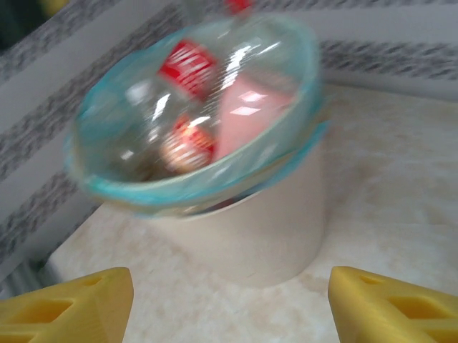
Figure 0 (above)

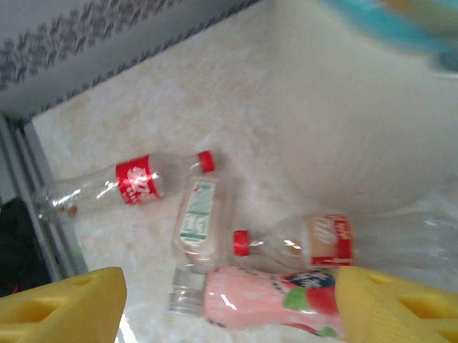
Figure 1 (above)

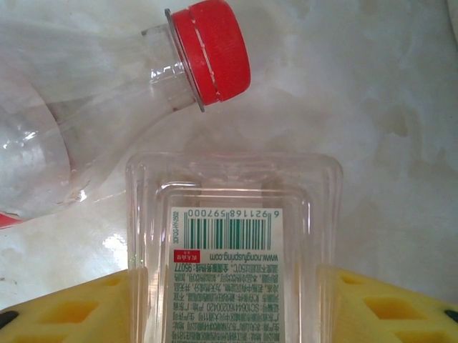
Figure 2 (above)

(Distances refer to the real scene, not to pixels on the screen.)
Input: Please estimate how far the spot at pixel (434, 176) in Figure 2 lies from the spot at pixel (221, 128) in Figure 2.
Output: My estimate is 9.7 cm.
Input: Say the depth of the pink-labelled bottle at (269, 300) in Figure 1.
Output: Looks like 26.9 cm.
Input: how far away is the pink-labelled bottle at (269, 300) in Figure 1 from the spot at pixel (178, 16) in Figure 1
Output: Around 59.7 cm, point to point.
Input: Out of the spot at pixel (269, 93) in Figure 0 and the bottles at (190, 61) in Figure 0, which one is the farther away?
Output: The bottles at (190, 61) in Figure 0 sits farther back.
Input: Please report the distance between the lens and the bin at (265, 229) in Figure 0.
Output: 29.0 cm or so.
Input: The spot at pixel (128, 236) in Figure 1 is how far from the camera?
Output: Around 38.5 cm.
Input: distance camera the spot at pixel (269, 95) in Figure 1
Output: Estimated at 47.9 cm.
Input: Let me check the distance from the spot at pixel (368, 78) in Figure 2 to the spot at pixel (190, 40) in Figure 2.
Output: approx 8.4 cm
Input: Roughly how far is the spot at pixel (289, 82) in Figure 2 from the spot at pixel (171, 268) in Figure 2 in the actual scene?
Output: It comes to 9.2 cm.
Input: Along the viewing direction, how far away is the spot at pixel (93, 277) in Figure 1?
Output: That's 8.1 cm.
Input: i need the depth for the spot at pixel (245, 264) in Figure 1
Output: Its depth is about 32.8 cm.
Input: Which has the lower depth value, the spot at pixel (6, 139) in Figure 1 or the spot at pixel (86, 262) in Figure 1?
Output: Pretty sure it's the spot at pixel (86, 262) in Figure 1.
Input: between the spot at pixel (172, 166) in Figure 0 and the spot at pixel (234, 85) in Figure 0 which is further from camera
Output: I think the spot at pixel (172, 166) in Figure 0.
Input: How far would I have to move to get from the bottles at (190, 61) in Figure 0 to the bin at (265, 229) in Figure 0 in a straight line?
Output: Just about 19.2 cm.
